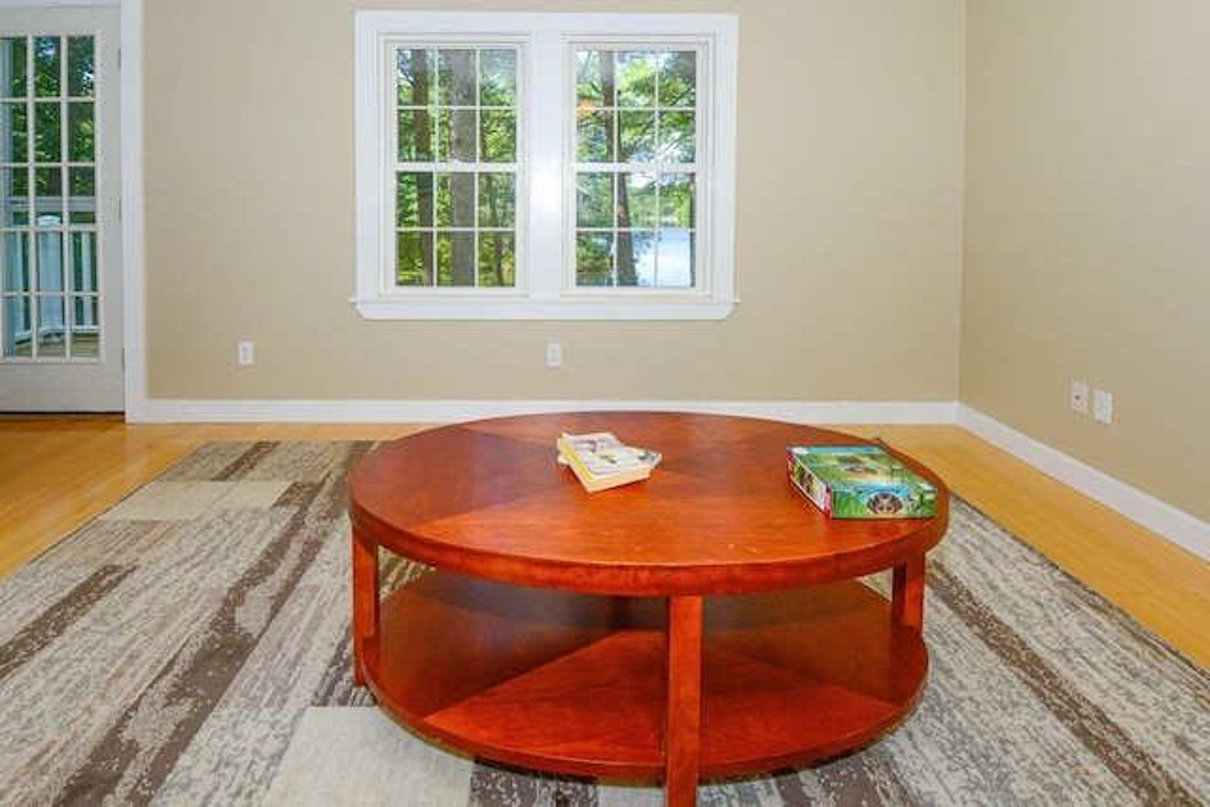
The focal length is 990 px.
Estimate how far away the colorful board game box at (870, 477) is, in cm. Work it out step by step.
Edge pixels: (792, 483), (931, 483)
Physical size ≈ 23.6 cm
Apparent size = 931 - 792 = 139 px
Depth = focal length · physical size / apparent size = 990 · 23.6 / 139 = 168.1 cm
